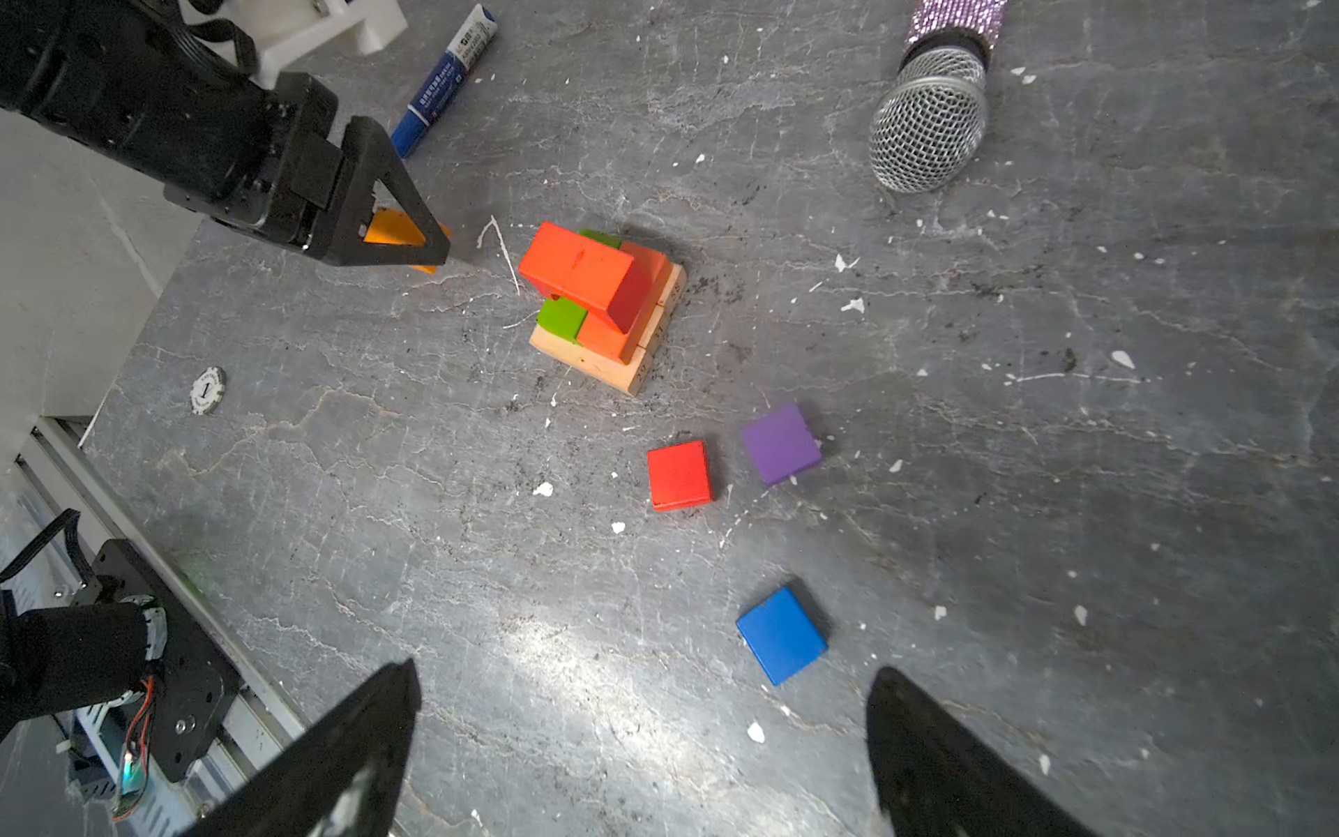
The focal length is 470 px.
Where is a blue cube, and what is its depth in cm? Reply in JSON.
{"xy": [780, 635], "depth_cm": 21.0}
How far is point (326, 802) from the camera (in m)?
0.066
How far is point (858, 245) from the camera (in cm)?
25.2
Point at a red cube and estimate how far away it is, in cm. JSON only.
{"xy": [678, 474], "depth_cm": 24.1}
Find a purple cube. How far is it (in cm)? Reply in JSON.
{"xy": [780, 441], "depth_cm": 22.9}
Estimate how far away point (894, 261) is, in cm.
24.5
